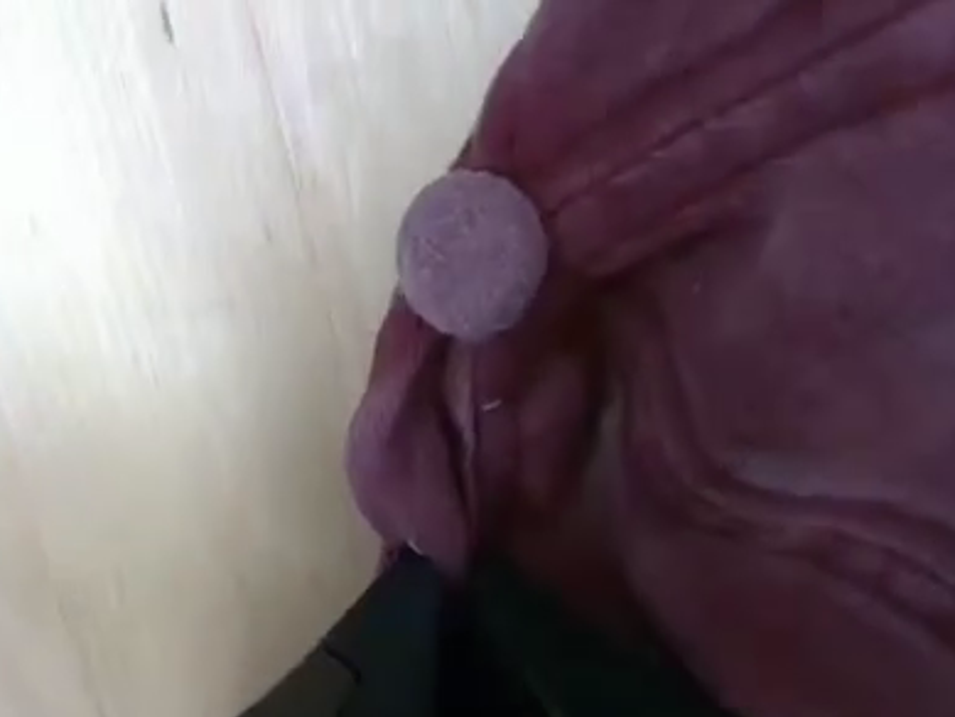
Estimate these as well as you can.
Query: After a left-right mirror of this image, would the part of the cloth located at (789, 438) sit in the left or right half?
Result: left
Query: Is the cloth located at (789, 438) closer to the image's right edge than to its left edge?
Result: yes
